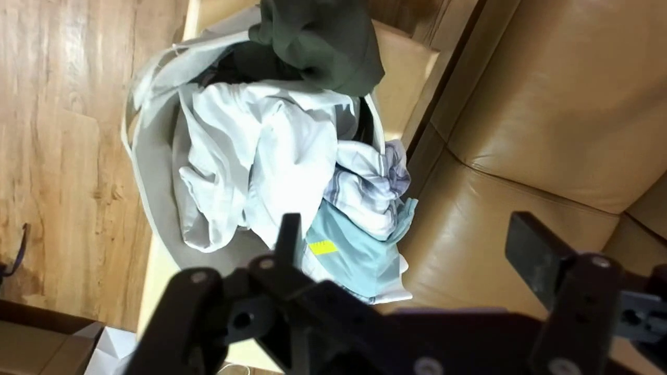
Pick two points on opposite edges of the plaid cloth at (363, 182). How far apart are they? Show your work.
Actual span: about 10.0 cm
Endpoints: (333, 174), (402, 194)
Apparent span = sqrt((402 - 333)^2 + (194 - 174)^2) = 72 px
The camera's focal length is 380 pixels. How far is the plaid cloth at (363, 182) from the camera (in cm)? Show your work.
Depth = focal length * actual span / apparent span = 380 * 10.0 / 72 = 52.8 cm
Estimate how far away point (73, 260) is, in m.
1.576
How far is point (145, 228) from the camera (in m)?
1.511
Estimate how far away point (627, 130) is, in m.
0.844
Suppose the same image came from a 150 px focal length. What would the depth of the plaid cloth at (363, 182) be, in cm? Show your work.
Depth = focal length * actual span / apparent span = 150 * 10.0 / 72 = 20.8 cm
